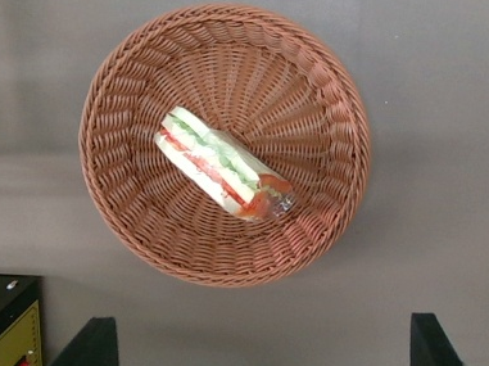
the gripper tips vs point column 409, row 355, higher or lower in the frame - Higher.
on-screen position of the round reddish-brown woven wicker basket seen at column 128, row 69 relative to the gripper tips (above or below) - Above.
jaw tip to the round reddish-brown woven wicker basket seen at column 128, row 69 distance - 15.3in.
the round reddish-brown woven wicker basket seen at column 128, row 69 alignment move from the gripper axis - 6.1in left, 2.6in up.
